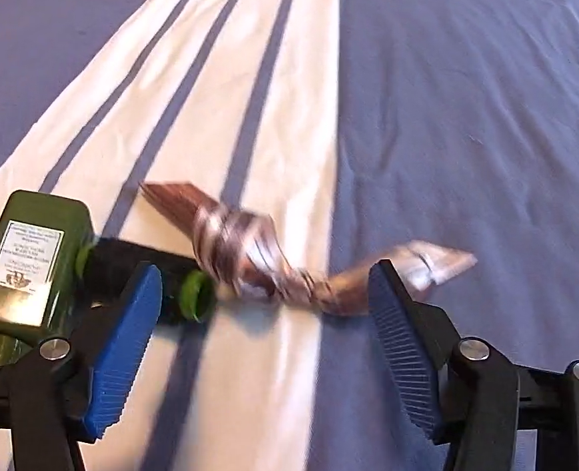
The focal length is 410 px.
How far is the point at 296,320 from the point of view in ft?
0.50

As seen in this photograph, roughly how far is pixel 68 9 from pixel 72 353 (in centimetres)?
43.9

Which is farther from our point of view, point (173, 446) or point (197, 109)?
point (197, 109)

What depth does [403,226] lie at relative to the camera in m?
0.18

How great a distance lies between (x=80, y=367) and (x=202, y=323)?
0.08 metres

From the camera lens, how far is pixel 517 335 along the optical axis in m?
0.14

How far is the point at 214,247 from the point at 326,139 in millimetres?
105

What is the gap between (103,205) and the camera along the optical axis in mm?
190

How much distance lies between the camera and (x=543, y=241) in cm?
16.7

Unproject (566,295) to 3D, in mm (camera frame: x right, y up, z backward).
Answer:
(120, -31, -149)

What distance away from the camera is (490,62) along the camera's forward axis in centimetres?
26.4

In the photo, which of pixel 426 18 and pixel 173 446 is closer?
pixel 173 446

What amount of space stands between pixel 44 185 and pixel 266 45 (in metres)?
0.18

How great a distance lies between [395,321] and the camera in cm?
9.2

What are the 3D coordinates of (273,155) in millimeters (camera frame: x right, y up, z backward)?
(-8, 40, -205)

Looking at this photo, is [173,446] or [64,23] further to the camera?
[64,23]

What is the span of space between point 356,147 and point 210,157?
0.08 m

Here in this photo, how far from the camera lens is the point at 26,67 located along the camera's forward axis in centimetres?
28.0

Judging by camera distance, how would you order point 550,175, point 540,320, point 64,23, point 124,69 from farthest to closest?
1. point 64,23
2. point 124,69
3. point 550,175
4. point 540,320

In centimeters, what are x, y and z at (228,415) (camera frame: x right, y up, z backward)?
(-2.0, -6.3, -13.1)

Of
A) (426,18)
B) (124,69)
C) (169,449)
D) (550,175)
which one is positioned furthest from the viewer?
(426,18)

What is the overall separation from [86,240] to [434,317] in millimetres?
135

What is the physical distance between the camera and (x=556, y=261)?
0.526ft
